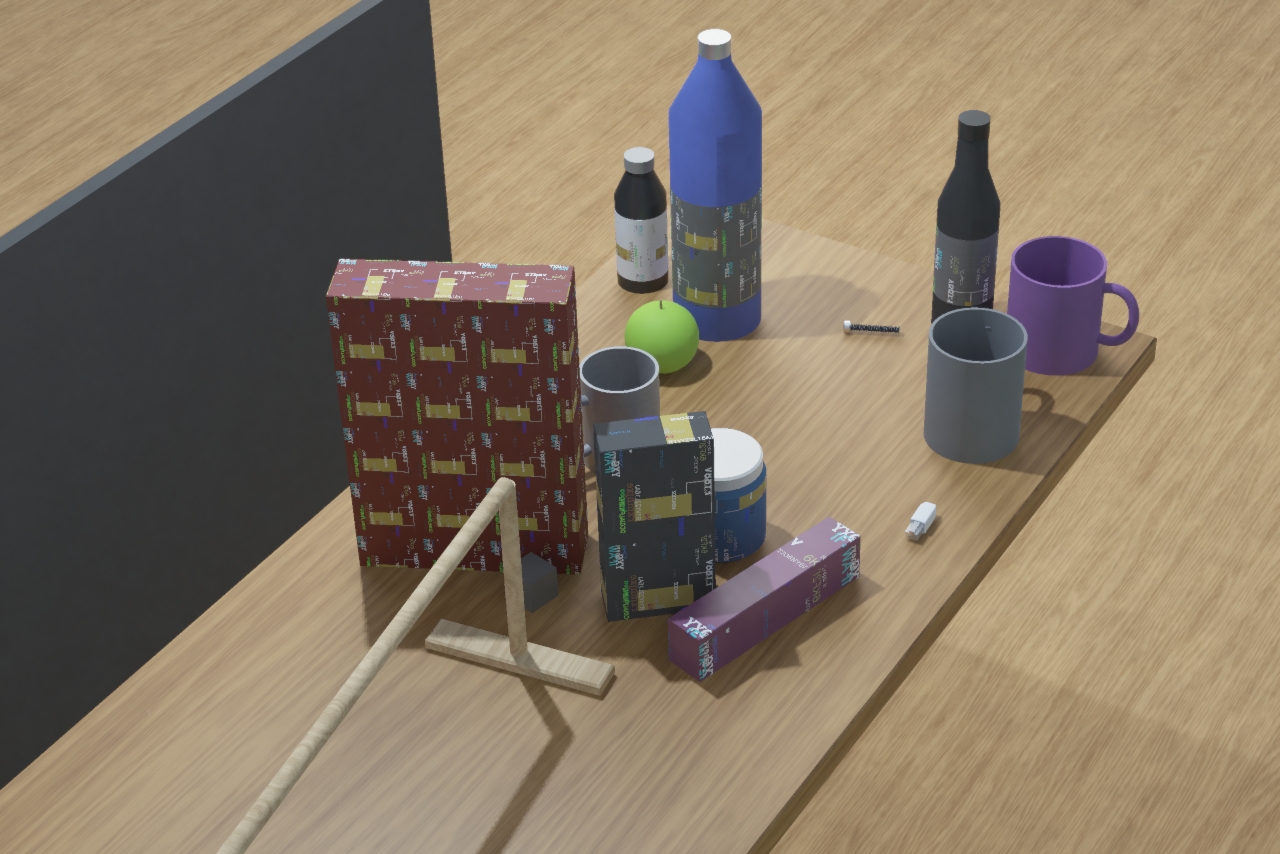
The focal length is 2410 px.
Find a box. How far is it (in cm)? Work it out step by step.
Pixel: (763, 598)
Edges: (669, 659), (860, 536)
Apparent span = sqrt((860 - 669)^2 + (659 - 536)^2) = 227 px
Physical span: about 20.0 cm
Depth = focal length * physical span / apparent span = 2410 * 20.0 / 227 = 212.3 cm
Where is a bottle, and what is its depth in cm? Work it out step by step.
Pixel: (716, 195)
Edges: (670, 185), (761, 185)
Apparent span = 761 - 670 = 91 px
Physical span: about 8.6 cm
Depth = focal length * physical span / apparent span = 2410 * 8.6 / 91 = 227.8 cm
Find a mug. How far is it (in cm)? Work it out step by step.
Pixel: (1063, 303)
Edges: (1049, 236), (1090, 364)
Apparent span = sqrt((1090 - 1049)^2 + (364 - 236)^2) = 134 px
Physical span: about 12.9 cm
Depth = focal length * physical span / apparent span = 2410 * 12.9 / 134 = 232.0 cm
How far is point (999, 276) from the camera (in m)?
3.891
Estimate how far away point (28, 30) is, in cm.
467.6
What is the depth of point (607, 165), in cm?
420.5
